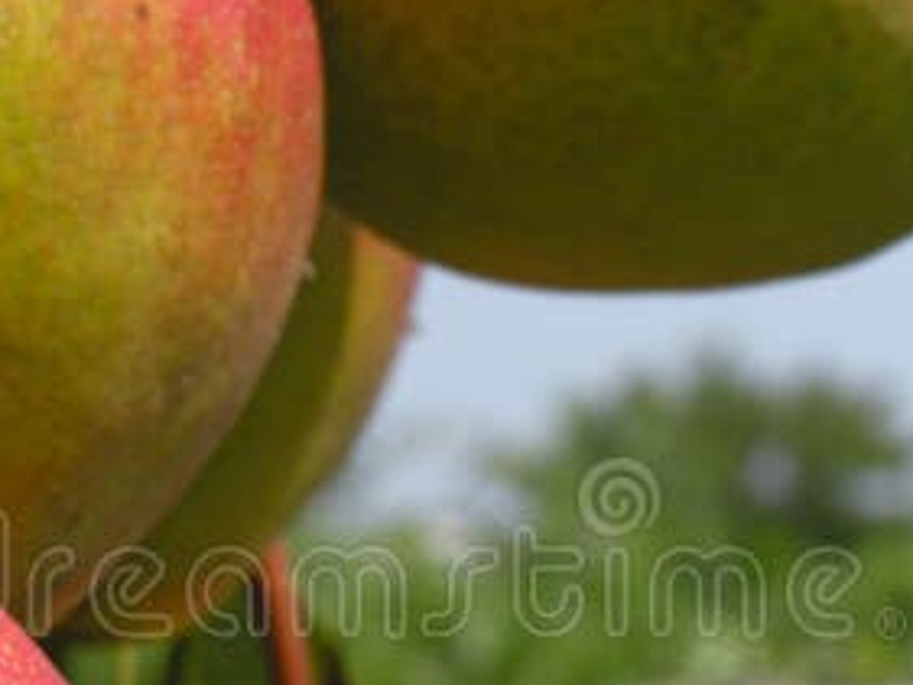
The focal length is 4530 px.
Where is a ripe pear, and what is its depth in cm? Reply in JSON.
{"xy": [271, 439], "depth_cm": 42.4}
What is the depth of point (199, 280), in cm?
36.4
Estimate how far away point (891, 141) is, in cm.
40.4
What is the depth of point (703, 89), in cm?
39.6
